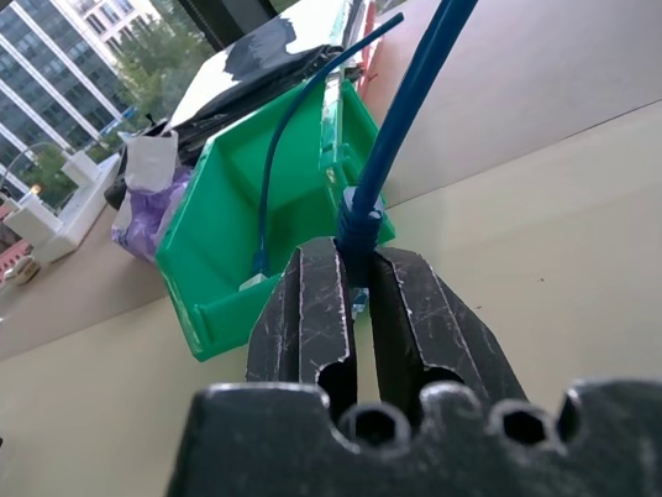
What's the depth to pixel <537, 134> (cm)?
Answer: 28.0
What's the depth to pixel <469, 198> (cm)?
Answer: 27.5
What's the depth to pixel <405, 310> (cm)?
Answer: 7.5
What's the depth to pixel <393, 204> (cm)?
Answer: 30.9
What's the depth to pixel <445, 103> (cm)?
Answer: 36.1
What's the depth to pixel <589, 29> (cm)?
Answer: 32.3
How much distance separates the camera from pixel <578, 375> (cm)?
Answer: 17.8
dist pixel <393, 204> to pixel <578, 375> (cm)?
Answer: 15.9
